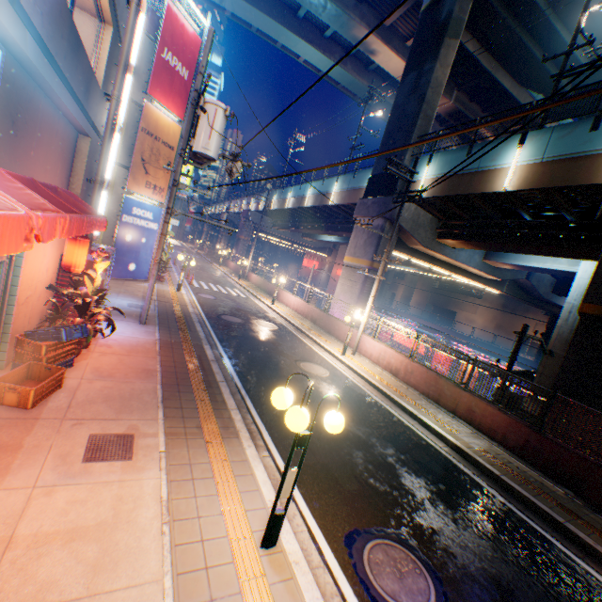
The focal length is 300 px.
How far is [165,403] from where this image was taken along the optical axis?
21.3ft

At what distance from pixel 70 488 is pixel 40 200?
12.4 ft

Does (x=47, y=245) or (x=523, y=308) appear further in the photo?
(x=523, y=308)

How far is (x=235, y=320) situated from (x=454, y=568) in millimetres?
13261

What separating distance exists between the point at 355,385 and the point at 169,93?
673 inches

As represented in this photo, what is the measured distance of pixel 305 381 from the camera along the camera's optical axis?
10.6 meters

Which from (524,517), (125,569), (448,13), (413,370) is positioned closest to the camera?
(125,569)

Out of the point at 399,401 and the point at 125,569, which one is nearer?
the point at 125,569

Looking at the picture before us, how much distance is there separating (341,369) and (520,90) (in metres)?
33.9

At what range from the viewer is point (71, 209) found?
16.4ft

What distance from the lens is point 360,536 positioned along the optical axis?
4.86 meters

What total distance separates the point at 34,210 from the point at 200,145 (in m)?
6.94

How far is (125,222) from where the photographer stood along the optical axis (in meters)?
15.6

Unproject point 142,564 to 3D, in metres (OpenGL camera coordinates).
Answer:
(-1.77, -2.95, -3.37)

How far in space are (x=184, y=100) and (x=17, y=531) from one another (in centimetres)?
1930

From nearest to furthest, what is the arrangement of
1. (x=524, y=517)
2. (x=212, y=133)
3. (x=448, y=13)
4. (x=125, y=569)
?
1. (x=125, y=569)
2. (x=524, y=517)
3. (x=212, y=133)
4. (x=448, y=13)

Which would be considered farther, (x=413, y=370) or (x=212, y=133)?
(x=413, y=370)

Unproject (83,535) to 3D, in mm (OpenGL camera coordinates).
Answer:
(-2518, -2714, -3480)

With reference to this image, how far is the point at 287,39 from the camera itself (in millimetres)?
27938

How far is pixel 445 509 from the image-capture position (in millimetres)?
6121

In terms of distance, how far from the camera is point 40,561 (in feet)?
10.3

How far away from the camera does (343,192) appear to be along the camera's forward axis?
82.0 feet

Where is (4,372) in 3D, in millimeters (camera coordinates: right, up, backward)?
(-5831, -1414, -5914)
